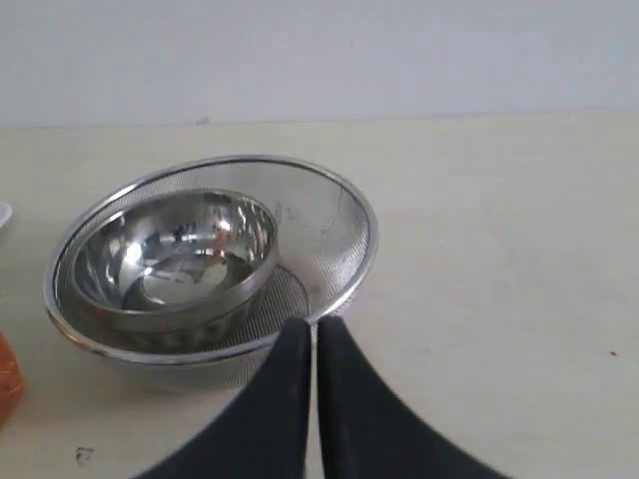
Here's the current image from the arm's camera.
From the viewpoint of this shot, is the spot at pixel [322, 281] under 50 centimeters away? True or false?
true
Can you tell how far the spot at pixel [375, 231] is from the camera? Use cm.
29.7 centimeters
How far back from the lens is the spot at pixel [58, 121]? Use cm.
64.7 centimeters
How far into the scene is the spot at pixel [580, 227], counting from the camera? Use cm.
39.6 centimeters
